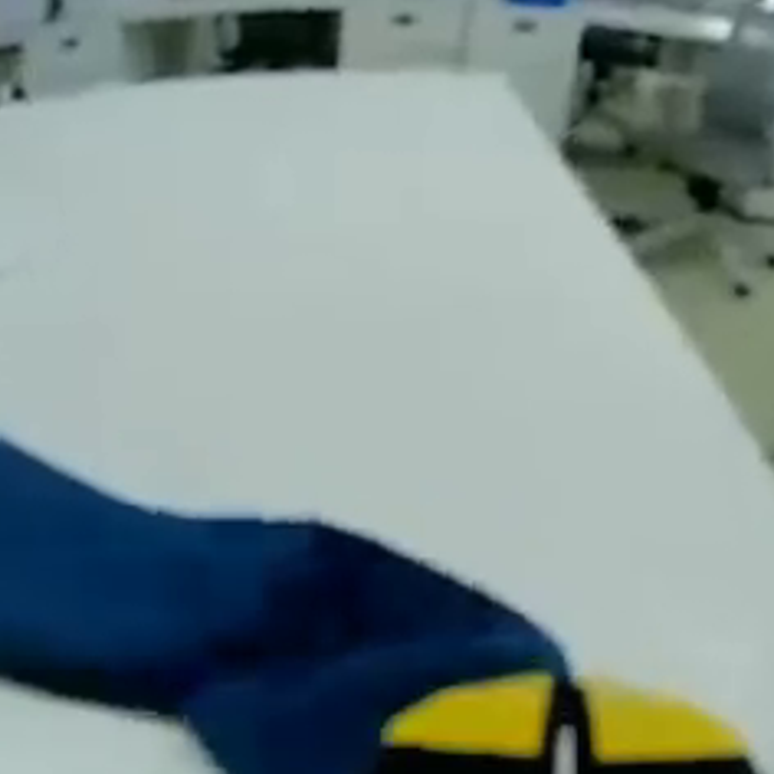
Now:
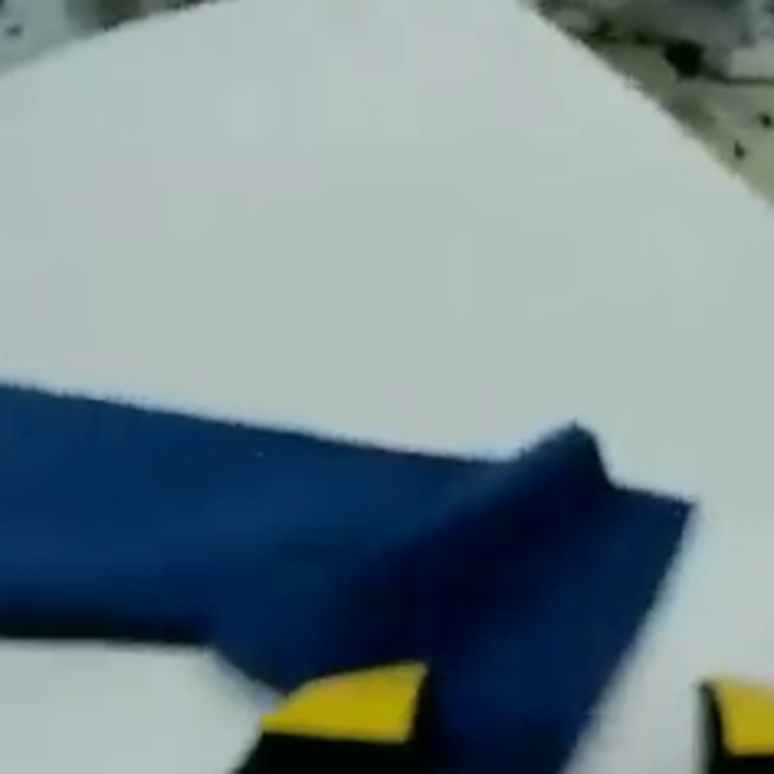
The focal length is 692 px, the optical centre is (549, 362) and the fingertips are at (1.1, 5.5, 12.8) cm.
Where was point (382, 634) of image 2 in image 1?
[337, 739]
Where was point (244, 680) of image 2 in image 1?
[209, 760]
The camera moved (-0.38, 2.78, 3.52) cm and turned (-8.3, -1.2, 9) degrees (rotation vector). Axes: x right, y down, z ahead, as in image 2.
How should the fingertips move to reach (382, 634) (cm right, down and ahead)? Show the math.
Match in image 1: (337, 739)
Lens distortion: too large to triangulate
Depth by eye ≈ 13.6 cm
Right of the camera ≈ -3.6 cm
Down from the camera ≈ 5.8 cm
From the fingertips = (right, down, depth) - fingertips = (-3.6, 5.8, 13.6) - (1.1, 5.5, 12.8) = (-4.7, 0.3, 0.8) cm
If I closed now, would that point be between the fingertips? maybe
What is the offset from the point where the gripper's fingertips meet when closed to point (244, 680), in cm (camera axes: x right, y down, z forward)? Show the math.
Match in image 1: (209, 760)
Lens distortion: too large to triangulate
Depth by eye ≈ 14.0 cm
Right of the camera ≈ -7.2 cm
Down from the camera ≈ 7.5 cm
From the fingertips = (right, down, depth) - fingertips = (-7.2, 7.5, 14.0) - (1.1, 5.5, 12.8) = (-8.3, 2.0, 1.2) cm
If I closed now, would that point be between the fingertips? no
